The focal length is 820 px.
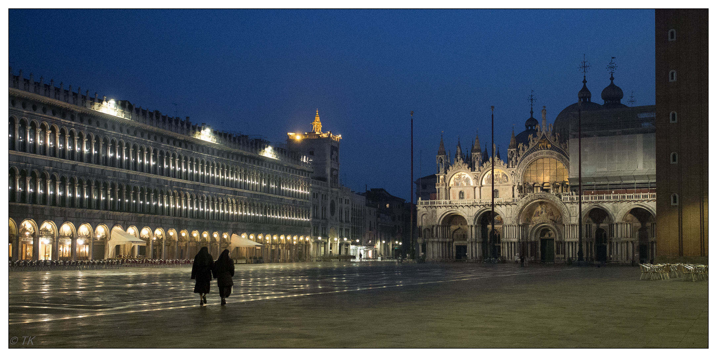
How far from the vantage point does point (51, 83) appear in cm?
5759

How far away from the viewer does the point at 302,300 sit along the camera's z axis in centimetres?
2166

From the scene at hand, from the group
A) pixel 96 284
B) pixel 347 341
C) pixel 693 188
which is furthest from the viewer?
pixel 693 188

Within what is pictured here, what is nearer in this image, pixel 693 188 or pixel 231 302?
pixel 231 302

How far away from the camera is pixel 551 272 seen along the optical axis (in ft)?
169

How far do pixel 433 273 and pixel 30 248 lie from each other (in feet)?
93.0

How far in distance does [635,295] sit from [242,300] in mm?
11454

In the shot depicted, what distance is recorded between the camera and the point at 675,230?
5078 centimetres

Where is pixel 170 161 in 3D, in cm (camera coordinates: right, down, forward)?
(-1665, -151, 7225)

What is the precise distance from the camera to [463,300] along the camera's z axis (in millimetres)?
21516

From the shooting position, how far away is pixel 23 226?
55.1 meters

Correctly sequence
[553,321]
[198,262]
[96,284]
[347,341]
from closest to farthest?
[347,341]
[553,321]
[198,262]
[96,284]

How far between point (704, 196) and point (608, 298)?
3108 centimetres

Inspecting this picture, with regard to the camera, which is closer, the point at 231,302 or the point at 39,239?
the point at 231,302

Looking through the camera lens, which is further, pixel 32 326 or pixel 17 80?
pixel 17 80

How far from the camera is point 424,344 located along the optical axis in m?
12.1

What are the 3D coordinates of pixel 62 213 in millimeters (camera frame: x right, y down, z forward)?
(-21249, 2526, 58438)

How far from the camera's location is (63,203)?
59.0 metres

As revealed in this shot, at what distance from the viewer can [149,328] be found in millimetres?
14008

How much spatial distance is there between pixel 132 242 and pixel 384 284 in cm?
3286

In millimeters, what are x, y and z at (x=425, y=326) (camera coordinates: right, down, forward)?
(1186, 2634, 14469)

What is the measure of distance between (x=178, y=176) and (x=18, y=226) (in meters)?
20.5

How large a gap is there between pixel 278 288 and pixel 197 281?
964 centimetres
